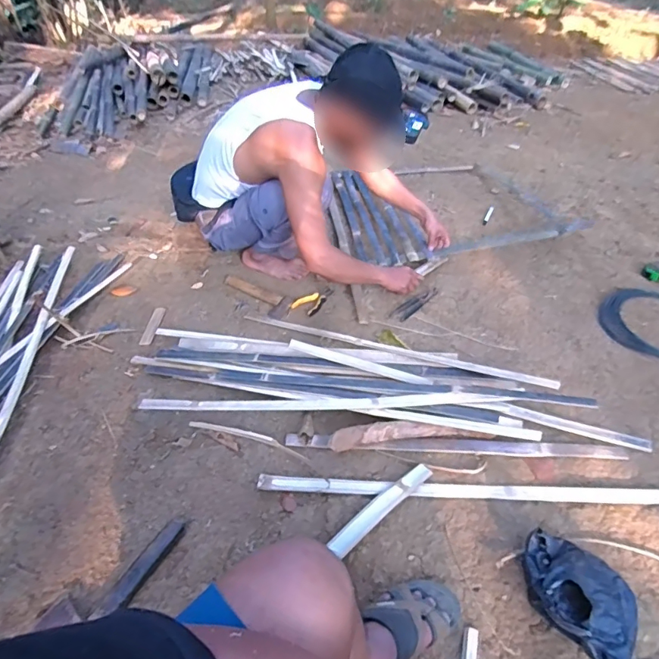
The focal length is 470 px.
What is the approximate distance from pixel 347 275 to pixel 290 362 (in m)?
0.347

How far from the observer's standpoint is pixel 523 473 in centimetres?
102.8

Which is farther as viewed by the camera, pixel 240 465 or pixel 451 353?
pixel 451 353

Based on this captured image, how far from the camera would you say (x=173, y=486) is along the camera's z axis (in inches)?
38.83

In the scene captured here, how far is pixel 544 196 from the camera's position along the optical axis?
218.8 centimetres

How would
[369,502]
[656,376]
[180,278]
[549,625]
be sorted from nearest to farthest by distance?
[549,625] → [369,502] → [656,376] → [180,278]

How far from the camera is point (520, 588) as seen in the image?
83.3cm

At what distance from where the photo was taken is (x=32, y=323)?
53.87 inches

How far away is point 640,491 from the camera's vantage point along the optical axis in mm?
1004

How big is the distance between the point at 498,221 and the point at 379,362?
1.030 meters

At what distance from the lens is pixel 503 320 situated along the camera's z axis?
145.3 centimetres

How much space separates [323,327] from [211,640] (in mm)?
1131

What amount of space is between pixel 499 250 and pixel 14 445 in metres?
1.602

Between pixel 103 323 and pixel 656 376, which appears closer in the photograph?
pixel 656 376

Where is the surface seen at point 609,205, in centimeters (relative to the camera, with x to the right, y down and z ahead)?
(129.4, -57.0, 219.8)

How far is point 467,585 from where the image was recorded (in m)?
0.841

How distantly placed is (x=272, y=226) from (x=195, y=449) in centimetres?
70.5

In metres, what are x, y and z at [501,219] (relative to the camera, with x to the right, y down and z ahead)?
(0.706, -0.452, 1.958)

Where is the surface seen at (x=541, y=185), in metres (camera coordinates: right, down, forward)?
(1.026, -0.690, 2.303)

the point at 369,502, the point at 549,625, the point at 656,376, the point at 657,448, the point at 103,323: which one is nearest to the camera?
the point at 549,625

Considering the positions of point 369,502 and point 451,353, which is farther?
point 451,353

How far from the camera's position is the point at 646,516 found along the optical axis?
0.958m

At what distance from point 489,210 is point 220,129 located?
1.183 metres
